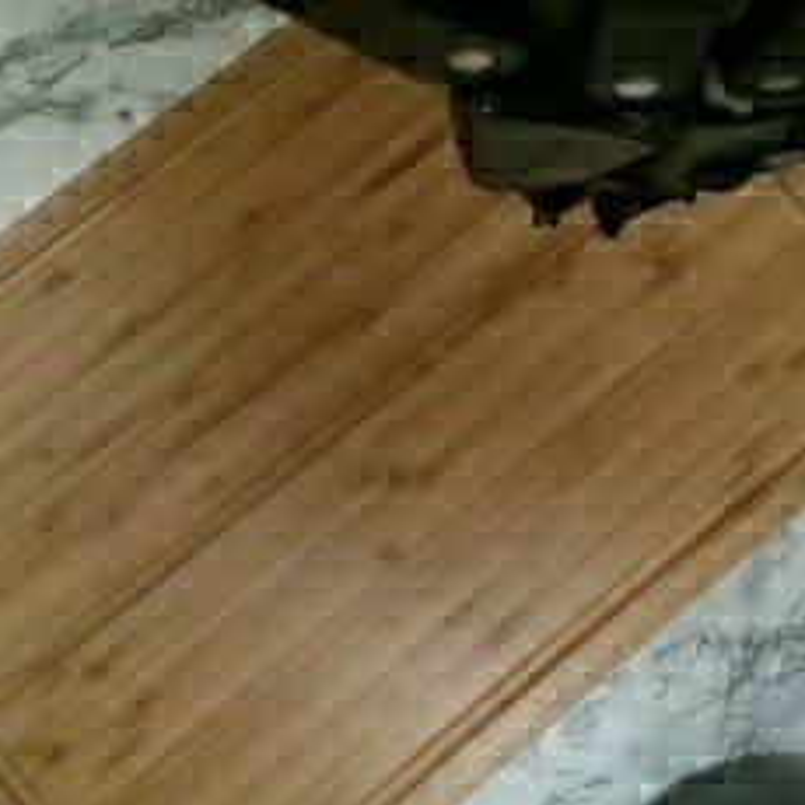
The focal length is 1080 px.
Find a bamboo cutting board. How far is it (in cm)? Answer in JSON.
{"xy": [334, 474], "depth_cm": 42.9}
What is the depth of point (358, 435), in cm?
43.2
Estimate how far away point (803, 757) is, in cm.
41.6
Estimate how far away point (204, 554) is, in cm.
42.6
